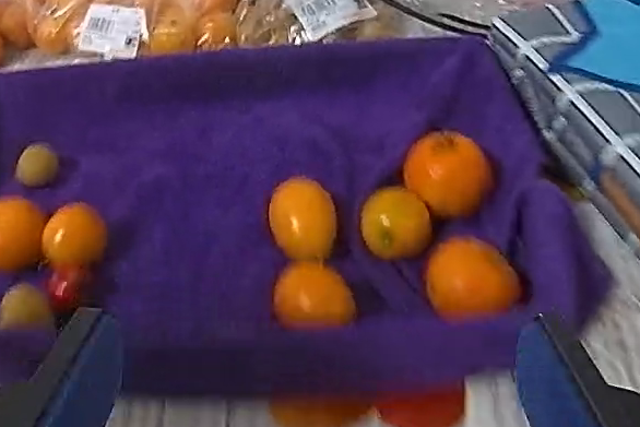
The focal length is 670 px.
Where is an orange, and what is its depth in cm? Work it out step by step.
Location: (449, 169)
Edge pixels: (416, 141), (481, 203)
Apparent size = sqrt((481 - 416)^2 + (203 - 141)^2) = 90 px
Real size ≈ 4.4 cm
Distance = focal length * real size / apparent size = 670 * 4.4 / 90 = 32.8 cm
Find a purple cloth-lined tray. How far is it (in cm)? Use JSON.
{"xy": [182, 145], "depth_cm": 39.7}
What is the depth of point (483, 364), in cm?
26.0
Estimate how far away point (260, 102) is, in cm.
41.4
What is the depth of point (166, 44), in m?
0.455
